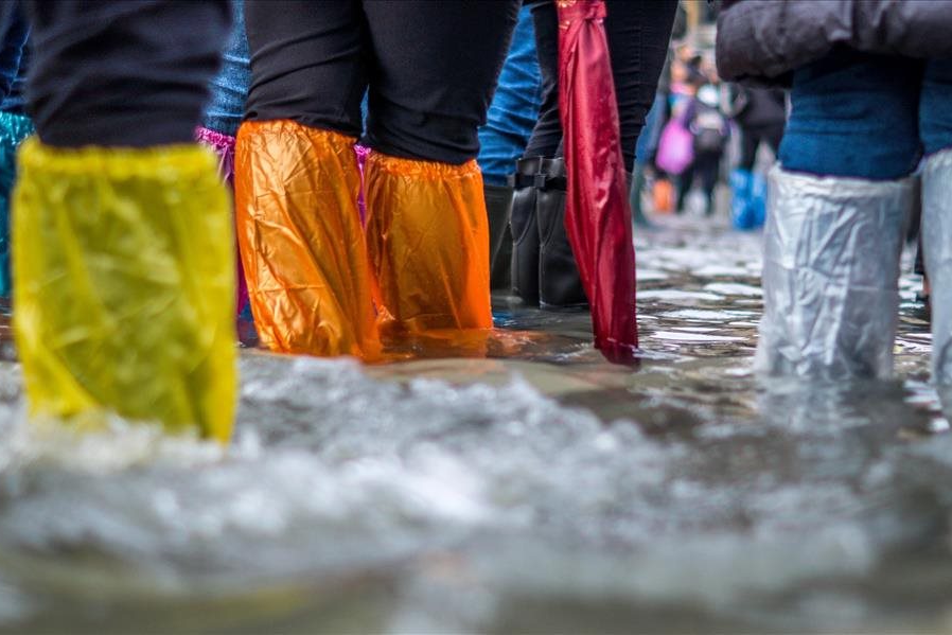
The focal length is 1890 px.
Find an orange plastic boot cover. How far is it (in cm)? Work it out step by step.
Pixel: (303, 240)
Opposite edges: (281, 120), (327, 354)
Span in the image = sqrt((327 - 281)^2 + (354 - 120)^2) = 238 px
Physical span: about 31.9 cm
Depth = focal length * physical span / span in the image = 1890 * 31.9 / 238 = 253.3 cm
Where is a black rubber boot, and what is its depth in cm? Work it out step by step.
Pixel: (556, 241)
Opposite edges: (548, 159), (562, 305)
Span in the image = sqrt((562 - 548)^2 + (305 - 159)^2) = 147 px
Physical span: about 26.8 cm
Depth = focal length * physical span / span in the image = 1890 * 26.8 / 147 = 344.6 cm
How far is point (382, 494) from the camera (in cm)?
174.8
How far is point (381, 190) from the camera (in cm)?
272.6
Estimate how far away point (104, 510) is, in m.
1.701
